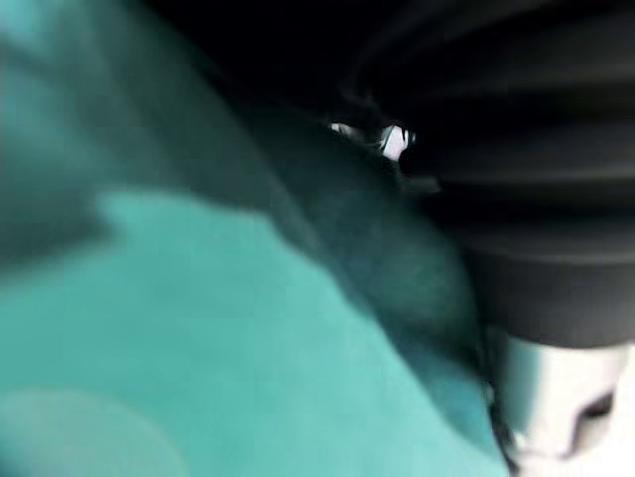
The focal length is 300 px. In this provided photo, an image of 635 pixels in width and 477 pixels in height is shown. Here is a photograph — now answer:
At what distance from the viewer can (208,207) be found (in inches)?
2.50

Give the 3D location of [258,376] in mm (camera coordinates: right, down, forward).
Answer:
(-14, 26, 62)

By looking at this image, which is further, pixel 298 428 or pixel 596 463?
pixel 596 463

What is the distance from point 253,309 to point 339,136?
0.05 metres

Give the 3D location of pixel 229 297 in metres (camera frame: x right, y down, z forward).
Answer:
(-0.020, 0.010, 0.062)

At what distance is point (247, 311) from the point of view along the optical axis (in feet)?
0.21

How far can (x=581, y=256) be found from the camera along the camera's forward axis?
7.8 centimetres

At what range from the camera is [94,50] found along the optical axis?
0.06 metres

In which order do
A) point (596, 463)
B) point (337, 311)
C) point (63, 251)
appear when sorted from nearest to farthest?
point (63, 251) < point (337, 311) < point (596, 463)

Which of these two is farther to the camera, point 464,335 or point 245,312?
point 464,335

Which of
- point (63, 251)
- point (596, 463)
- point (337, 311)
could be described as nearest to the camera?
point (63, 251)

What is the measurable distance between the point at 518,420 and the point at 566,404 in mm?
27

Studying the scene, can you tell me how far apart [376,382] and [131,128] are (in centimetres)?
7.9

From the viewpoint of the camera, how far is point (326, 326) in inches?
2.77

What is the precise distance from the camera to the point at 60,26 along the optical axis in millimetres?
63

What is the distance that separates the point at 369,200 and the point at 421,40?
41 mm

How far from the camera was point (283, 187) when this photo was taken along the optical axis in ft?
0.24

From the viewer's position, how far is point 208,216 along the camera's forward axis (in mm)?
63

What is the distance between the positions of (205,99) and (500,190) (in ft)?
0.23

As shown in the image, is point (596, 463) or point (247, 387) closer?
point (247, 387)

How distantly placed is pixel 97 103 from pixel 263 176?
0.03 meters

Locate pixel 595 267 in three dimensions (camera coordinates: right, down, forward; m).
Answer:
(0.074, 0.006, 0.083)

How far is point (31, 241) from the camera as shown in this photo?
0.05 m
